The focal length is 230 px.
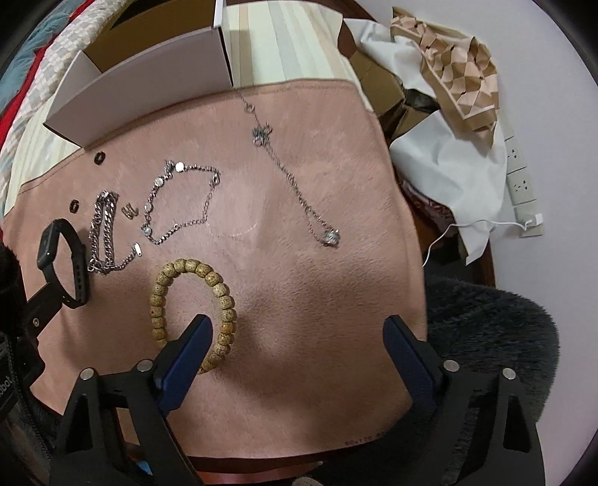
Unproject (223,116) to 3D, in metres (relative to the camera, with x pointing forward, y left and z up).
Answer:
(0.158, 0.061, 0.112)

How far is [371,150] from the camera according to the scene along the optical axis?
16.3 centimetres

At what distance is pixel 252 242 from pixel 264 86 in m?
0.14

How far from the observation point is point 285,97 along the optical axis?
0.16 m

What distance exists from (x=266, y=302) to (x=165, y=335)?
83 millimetres

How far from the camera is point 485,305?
0.15 metres

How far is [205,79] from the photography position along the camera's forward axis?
0.14 meters

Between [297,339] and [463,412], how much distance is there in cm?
12.1

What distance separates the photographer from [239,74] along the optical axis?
16.1 centimetres

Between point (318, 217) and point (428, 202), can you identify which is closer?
point (318, 217)

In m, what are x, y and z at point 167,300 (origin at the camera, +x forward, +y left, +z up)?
(0.148, 0.096, -0.034)

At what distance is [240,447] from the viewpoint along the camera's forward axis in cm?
14.4

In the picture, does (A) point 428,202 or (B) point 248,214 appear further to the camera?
(A) point 428,202

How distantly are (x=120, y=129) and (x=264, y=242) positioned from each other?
0.19 m

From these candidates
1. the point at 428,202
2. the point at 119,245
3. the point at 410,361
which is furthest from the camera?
the point at 428,202

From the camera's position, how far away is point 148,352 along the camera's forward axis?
144 millimetres

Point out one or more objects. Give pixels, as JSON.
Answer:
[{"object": "thin pendant chain", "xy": [291, 175]}, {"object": "wooden bead bracelet", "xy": [194, 295]}]

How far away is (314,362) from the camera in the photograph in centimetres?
15.2
